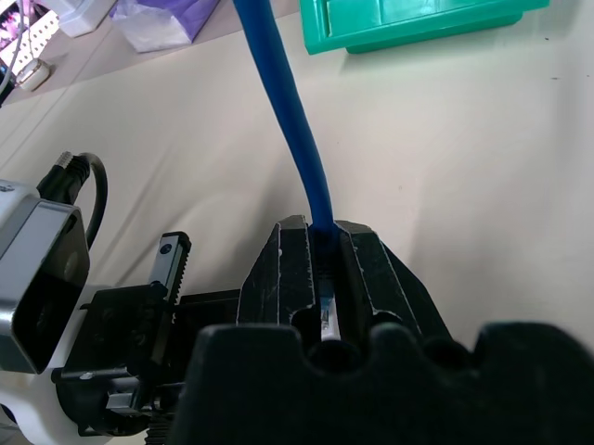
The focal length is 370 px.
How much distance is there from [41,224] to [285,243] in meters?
0.07

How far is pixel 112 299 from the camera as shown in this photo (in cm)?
14.2

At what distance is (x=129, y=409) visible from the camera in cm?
12.1

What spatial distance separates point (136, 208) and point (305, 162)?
20.9 cm

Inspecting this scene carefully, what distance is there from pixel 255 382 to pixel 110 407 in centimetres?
9.7

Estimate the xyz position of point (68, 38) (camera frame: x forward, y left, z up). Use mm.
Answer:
(568, 347, 288)

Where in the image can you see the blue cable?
(283, 102)

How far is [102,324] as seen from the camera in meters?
0.13

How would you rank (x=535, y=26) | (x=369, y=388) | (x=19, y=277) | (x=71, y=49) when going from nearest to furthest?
(x=369, y=388)
(x=19, y=277)
(x=535, y=26)
(x=71, y=49)

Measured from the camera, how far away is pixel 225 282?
0.19 metres

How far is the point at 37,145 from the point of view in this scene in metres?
0.40

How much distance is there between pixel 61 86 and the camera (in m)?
0.46

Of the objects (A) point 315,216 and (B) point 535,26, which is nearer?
(A) point 315,216

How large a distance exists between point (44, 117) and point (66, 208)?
1.383ft

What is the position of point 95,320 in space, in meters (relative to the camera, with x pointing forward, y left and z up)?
(0.135, 0.072, -0.036)

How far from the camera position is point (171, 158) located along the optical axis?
0.27 meters

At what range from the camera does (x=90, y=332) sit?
13.1cm

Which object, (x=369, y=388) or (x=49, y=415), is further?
(x=49, y=415)
